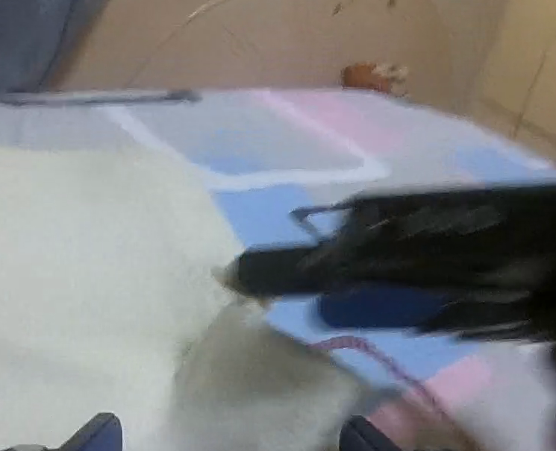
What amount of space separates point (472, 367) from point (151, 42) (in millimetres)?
1356

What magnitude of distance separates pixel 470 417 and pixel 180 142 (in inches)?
13.08

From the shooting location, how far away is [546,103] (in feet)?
8.130

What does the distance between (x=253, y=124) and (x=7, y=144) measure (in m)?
0.267

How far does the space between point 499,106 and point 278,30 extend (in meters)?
1.454

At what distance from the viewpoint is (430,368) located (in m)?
0.305

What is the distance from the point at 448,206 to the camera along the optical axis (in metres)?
0.155

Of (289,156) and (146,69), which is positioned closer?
(289,156)

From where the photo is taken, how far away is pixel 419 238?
6.23 inches

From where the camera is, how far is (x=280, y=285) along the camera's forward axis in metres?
0.187

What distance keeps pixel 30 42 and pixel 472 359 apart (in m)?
1.181

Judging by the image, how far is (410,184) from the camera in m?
0.562

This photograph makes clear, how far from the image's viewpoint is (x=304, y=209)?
43.7 centimetres

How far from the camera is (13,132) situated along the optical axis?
1.340 feet

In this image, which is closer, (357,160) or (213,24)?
(357,160)

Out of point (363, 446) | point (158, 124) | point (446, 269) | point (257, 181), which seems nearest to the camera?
point (363, 446)

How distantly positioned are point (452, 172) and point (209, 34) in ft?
3.668

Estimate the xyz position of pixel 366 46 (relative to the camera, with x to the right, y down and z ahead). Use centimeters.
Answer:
(33.3, -67.3, 199.8)

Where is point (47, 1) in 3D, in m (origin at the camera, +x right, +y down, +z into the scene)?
(-0.511, -0.530, 1.127)

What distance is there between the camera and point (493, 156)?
2.479 feet

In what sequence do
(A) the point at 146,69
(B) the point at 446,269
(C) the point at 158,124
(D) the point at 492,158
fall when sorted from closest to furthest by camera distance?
(B) the point at 446,269 → (C) the point at 158,124 → (D) the point at 492,158 → (A) the point at 146,69

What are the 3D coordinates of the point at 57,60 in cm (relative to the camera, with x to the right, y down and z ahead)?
(-51.2, -40.6, 121.1)

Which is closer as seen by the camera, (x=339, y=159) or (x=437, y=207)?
(x=437, y=207)
